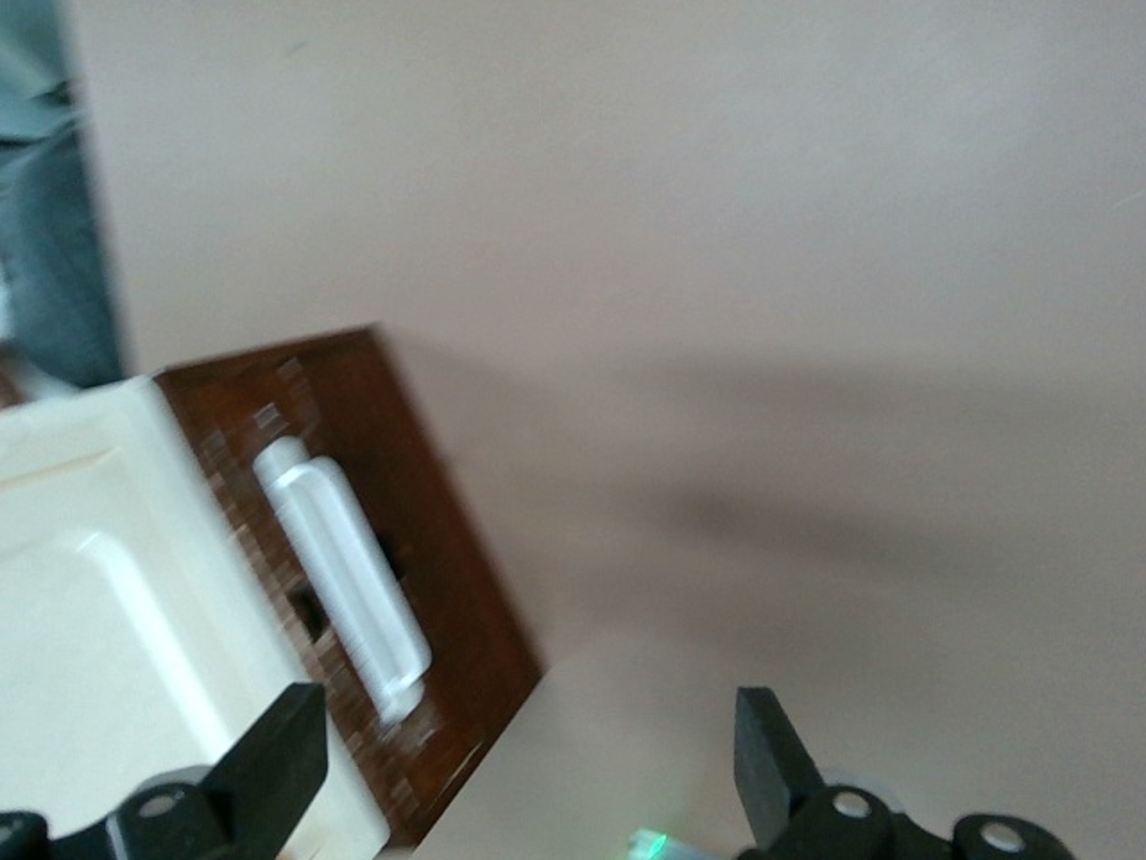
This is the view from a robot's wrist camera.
Roughly how far is the cream top panel seen at (90, 645) from the silvery-white bar handle seen at (342, 583) in the actual scene?
15 cm
how long is the silvery-white bar handle actually, not in the image
21 cm
Give your best guess for how wide the silvery-white bar handle is.
5 cm
